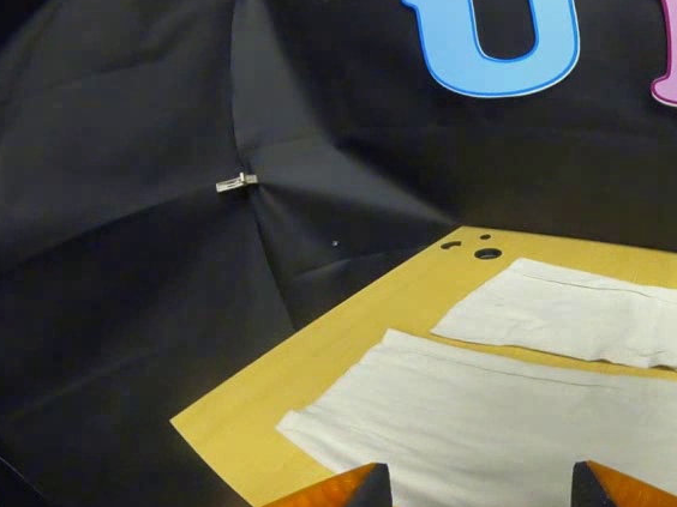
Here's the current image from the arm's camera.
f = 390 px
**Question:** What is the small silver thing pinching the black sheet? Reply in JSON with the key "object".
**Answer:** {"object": "metal clip"}

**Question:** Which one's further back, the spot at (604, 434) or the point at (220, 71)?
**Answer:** The point at (220, 71)

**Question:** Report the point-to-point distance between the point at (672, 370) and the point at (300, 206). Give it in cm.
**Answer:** About 84.2 cm

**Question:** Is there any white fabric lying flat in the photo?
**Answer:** Yes, white fabric is lying flat in the photo.

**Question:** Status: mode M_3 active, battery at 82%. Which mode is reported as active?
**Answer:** M_3

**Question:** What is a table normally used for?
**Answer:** A table is normally used for holding things on its flat top while people work or eat.

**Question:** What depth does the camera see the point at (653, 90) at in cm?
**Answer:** About 38.1 cm

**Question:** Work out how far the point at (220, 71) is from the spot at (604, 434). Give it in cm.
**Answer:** About 104.5 cm

